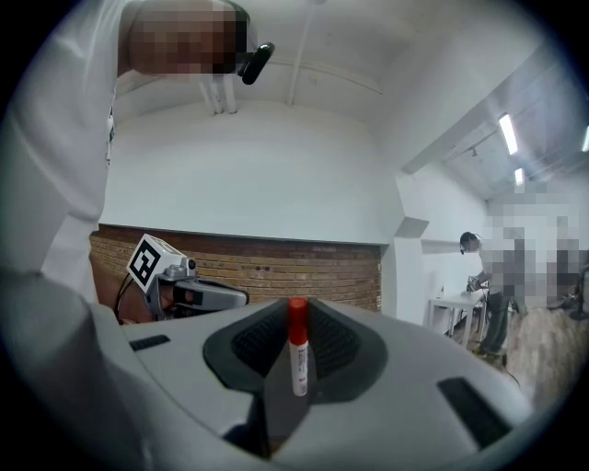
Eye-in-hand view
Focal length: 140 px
**Question:** distance from camera to pixel (323,319)?
**Answer:** 8.6 cm.

**Question:** Of the brick wall at (305,271) and pixel (306,132), which one is farther from the camera?
**Answer:** Pixel (306,132).

**Question:** How far is pixel (302,232) from me, looking through this camera?
**Answer:** 102.2 cm.

